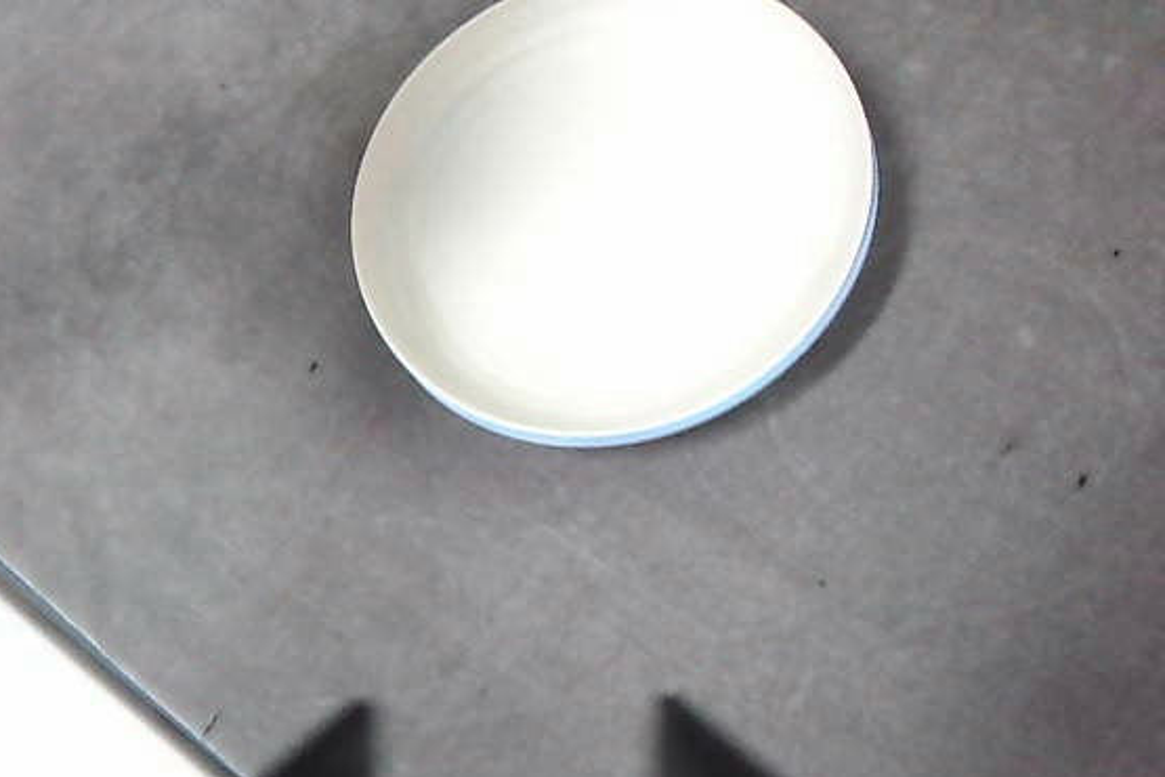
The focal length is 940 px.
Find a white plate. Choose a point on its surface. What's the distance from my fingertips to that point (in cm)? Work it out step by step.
Where the fingertips would meet: at (517, 728), depth ~ 12.3 cm
White plate: at (616, 194), depth ~ 39.7 cm
Forward = object depth - fingertip depth = 39.7 - 12.3 = 27.4 cm
Right of the fingertips ~ 4.3 cm
Down from the fingertips ~ -15.8 cm
Total distance = sqrt(forward**2 + right**2 + down**2) = sqrt(27.4**2 + 4.3**2 + (-15.8)**2) = 31.9 cm
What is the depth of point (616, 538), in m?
0.35
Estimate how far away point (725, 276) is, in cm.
36.8
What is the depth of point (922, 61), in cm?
38.3
